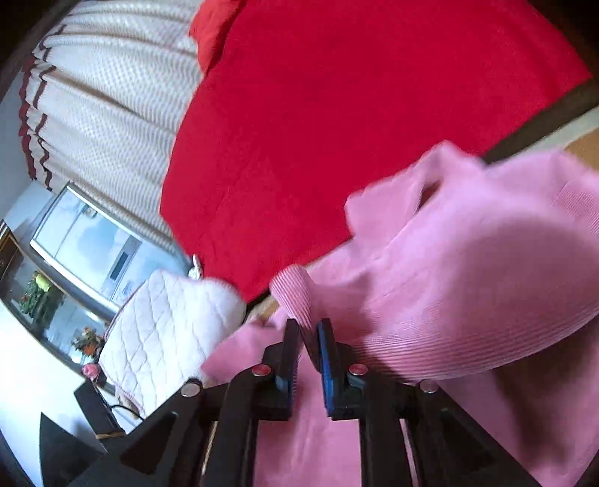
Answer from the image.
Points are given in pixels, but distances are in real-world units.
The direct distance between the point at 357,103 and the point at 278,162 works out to seventeen centimetres.
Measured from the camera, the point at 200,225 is sixty-five centimetres away.
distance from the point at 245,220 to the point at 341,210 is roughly twenty-four centimetres
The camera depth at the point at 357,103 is twenty-five centimetres.
